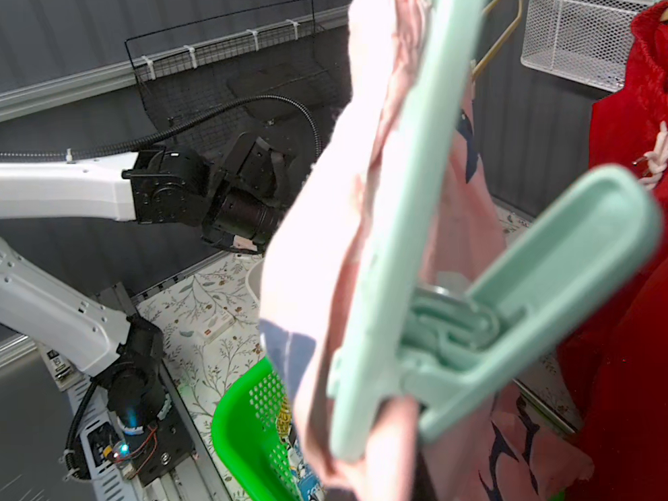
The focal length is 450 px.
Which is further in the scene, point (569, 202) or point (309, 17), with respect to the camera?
point (309, 17)

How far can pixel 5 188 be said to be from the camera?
46.3 cm

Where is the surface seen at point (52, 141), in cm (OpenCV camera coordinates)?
(-45.2, -17.2, 77.7)

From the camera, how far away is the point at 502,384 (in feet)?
0.24

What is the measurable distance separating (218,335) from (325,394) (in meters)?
0.79

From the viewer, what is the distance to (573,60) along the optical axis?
611mm

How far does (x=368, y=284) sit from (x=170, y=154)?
48.6cm

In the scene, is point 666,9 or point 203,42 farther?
point 203,42

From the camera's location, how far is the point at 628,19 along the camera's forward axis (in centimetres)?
53.1

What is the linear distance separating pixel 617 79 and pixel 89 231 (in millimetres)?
907

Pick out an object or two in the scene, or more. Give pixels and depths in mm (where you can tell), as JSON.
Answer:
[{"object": "pink shorts", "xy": [374, 65]}, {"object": "mint clothespin", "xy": [431, 176], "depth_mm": 60}]

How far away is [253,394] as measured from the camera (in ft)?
2.12

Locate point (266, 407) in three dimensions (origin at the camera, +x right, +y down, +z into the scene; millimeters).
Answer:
(-86, 192, 663)

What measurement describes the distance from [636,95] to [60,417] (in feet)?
2.96

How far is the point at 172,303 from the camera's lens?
2.985 ft

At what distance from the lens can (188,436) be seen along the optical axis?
2.312 ft

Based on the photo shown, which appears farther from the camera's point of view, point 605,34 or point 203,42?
point 203,42

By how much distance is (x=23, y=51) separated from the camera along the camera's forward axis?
69.4cm
